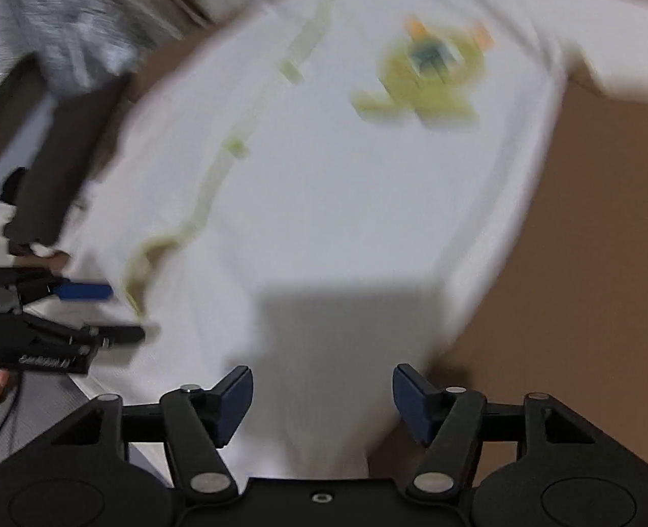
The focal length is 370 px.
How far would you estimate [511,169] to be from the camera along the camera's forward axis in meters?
0.21

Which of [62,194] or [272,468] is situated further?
[62,194]

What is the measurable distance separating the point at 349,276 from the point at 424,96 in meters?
0.15

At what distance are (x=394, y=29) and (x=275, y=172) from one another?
0.19 m

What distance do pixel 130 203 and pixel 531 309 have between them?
439 mm

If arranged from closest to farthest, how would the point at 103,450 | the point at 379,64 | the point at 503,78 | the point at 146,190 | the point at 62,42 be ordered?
the point at 103,450, the point at 503,78, the point at 379,64, the point at 146,190, the point at 62,42

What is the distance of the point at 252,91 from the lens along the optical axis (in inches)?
15.35

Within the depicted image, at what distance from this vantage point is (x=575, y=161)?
0.633 feet

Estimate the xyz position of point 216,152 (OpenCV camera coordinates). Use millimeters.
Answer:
(-108, -114, 365)

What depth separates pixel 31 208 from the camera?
0.51 m

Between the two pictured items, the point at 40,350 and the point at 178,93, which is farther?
the point at 178,93

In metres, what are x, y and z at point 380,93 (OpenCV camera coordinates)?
(0.046, -0.139, 0.288)

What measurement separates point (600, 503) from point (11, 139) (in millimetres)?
1437

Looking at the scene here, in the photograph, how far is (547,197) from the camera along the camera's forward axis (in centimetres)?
19.3

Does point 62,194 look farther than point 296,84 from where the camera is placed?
Yes

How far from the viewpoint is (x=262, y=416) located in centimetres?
21.4

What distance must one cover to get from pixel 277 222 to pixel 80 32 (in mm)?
1234

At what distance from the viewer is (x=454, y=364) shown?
0.584 feet

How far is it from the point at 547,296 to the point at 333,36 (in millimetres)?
345

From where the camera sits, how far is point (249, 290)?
0.26m

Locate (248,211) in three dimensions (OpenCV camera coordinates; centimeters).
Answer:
(-5.9, -4.2, 29.8)

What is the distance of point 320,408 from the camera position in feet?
0.66

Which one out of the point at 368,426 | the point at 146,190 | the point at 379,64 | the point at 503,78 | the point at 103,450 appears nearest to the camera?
the point at 103,450
